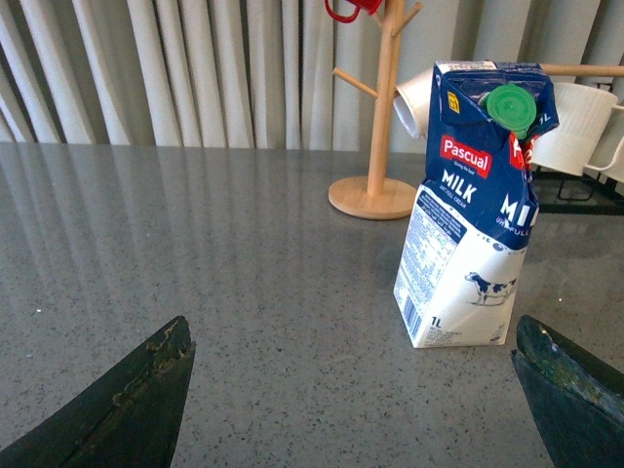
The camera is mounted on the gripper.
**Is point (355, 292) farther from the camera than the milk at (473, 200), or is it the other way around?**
Point (355, 292).

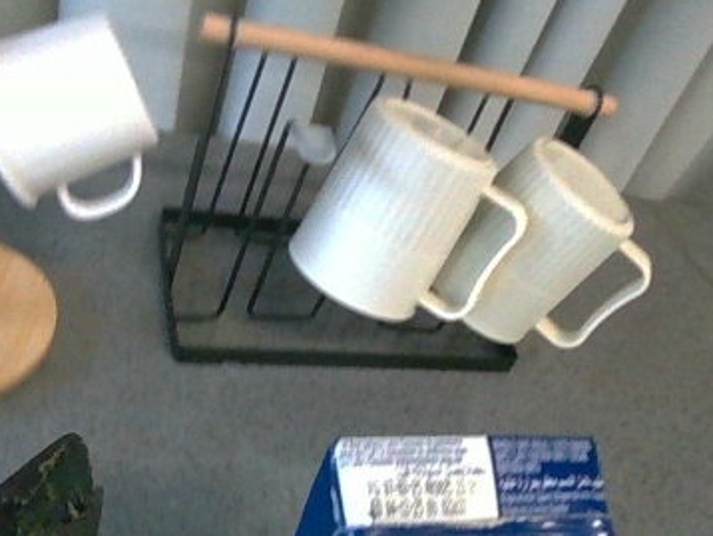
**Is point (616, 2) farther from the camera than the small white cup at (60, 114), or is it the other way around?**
Point (616, 2).

